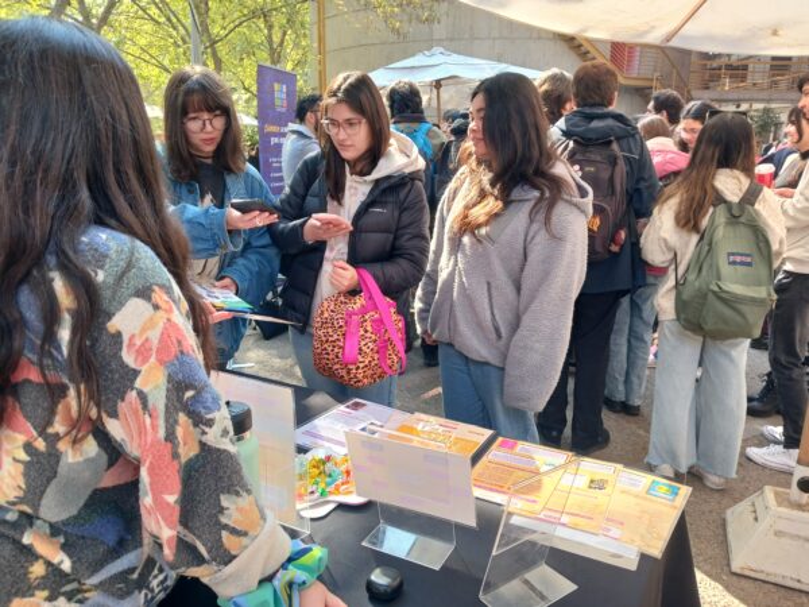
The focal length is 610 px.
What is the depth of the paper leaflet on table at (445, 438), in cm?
172.4
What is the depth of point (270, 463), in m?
1.32
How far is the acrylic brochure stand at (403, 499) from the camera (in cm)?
125.1
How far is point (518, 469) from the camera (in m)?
1.58
